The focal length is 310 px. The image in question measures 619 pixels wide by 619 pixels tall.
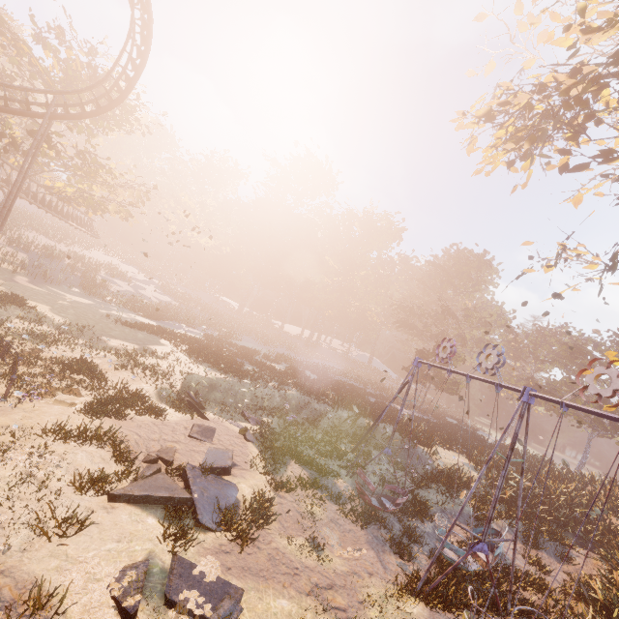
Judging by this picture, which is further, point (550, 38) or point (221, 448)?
point (550, 38)

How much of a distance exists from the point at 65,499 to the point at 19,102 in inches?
861

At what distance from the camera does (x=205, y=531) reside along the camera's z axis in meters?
7.70

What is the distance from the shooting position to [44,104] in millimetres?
18047

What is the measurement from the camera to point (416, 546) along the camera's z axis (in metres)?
10.9

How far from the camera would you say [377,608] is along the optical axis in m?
7.29

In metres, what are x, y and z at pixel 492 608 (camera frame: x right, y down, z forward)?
(4.92, 8.04, 8.31)

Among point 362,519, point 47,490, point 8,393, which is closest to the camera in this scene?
point 47,490

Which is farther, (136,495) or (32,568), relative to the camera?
(136,495)

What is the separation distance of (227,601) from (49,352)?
1429 cm

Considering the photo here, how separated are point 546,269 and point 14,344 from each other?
27.4 m

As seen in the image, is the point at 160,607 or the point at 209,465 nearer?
the point at 160,607

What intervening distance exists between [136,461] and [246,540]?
14.0 feet

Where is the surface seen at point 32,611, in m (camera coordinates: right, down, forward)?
(-4.19, 4.57, 4.68)

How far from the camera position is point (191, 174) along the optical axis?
189 ft

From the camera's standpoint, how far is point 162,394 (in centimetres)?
1496

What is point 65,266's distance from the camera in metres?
35.5

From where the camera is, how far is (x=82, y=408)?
1059cm

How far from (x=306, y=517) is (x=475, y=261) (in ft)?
164

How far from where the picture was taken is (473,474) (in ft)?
63.0

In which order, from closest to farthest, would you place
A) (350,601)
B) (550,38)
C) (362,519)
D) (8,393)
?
1. (350,601)
2. (8,393)
3. (362,519)
4. (550,38)

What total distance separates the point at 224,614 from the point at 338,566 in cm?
372

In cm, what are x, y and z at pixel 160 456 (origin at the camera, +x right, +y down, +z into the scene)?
(-487, 478, 1009)
